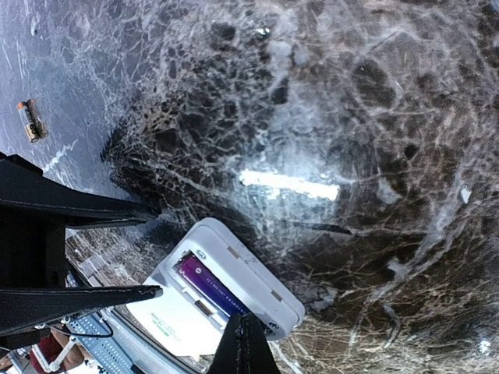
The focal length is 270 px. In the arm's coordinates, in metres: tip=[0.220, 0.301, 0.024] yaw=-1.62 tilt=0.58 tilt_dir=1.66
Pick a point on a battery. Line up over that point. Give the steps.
Battery: at (25, 113)
Going straight down, the gripper lands at: (260, 300)
Offset right in the image ~ -0.247 m
Offset up in the image ~ 0.061 m
Image right, in the arm's axes = (cos(yaw), sin(yaw)) = (cos(-1.62), sin(-1.62)) = (-0.049, -0.999)
Image up, in the arm's axes = (-sin(yaw), cos(yaw)) = (0.999, -0.049)
Move = offset right * image right + offset up * image up = -0.247 * (-0.049, -0.999) + 0.061 * (0.999, -0.049) = (0.073, 0.244) m
Target = tip + move = (0.220, 0.301) + (0.073, 0.244) = (0.293, 0.545) m
Length of the move = sqrt(0.073**2 + 0.244**2) = 0.255 m
Already lined up (within 0.02 m)? 0.255 >= 0.02, so no
